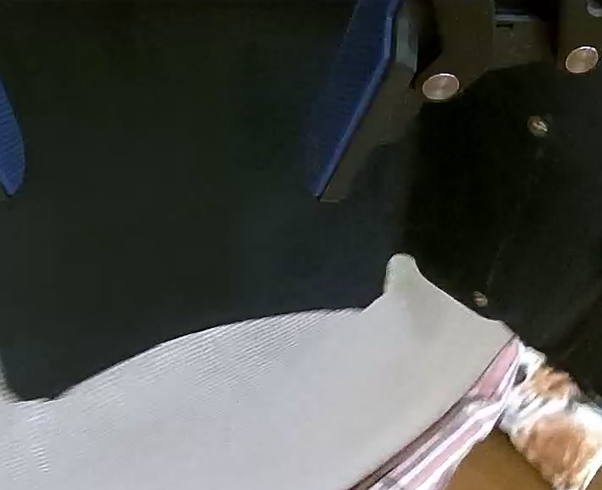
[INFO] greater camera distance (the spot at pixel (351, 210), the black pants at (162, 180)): the spot at pixel (351, 210)
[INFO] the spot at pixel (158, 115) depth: 0.211m
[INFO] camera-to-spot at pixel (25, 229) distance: 0.184m
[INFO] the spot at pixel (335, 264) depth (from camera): 0.340m
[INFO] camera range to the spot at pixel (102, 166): 0.200m
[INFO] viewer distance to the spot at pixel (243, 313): 0.295m
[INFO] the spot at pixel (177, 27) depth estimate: 0.201m
